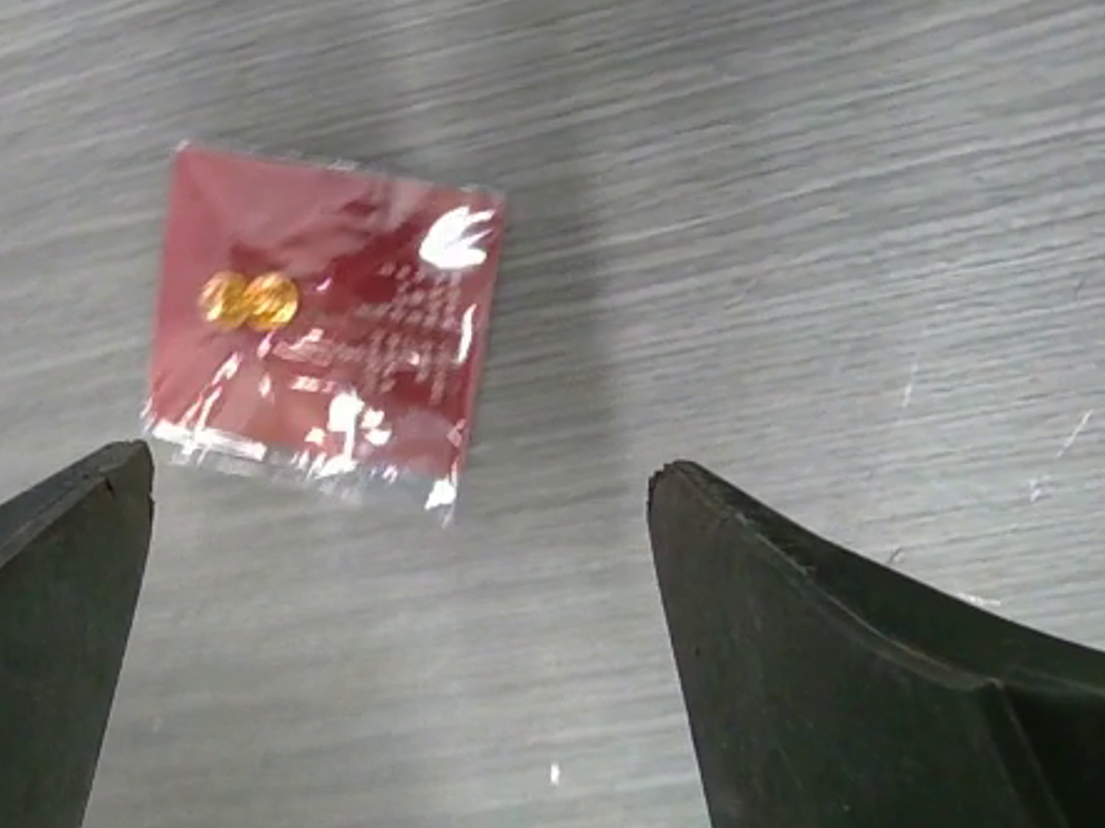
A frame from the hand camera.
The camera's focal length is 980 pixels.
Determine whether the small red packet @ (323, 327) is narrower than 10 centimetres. yes
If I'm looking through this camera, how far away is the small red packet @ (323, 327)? The camera is 8 inches from the small red packet @ (323, 327).
